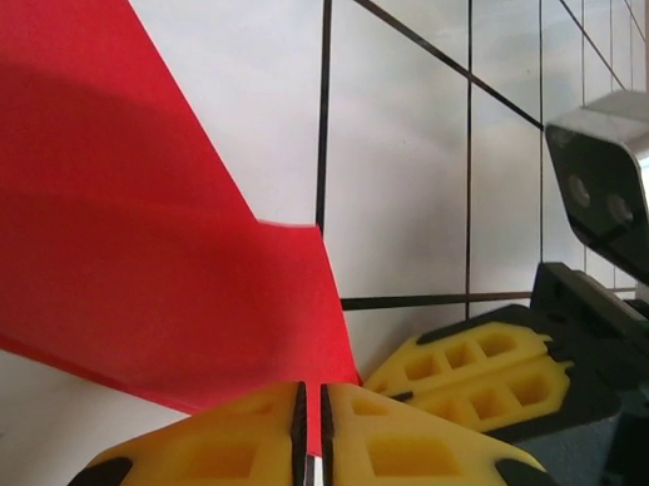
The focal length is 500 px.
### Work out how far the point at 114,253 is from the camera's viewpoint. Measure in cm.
9.7 centimetres

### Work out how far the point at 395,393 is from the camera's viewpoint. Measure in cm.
14.6 centimetres

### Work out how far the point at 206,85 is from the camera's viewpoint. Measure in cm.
11.4 centimetres

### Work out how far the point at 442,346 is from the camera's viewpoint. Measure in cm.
16.0 centimetres

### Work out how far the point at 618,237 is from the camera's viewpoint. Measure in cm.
13.3 centimetres

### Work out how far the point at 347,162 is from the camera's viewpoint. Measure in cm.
15.5 centimetres

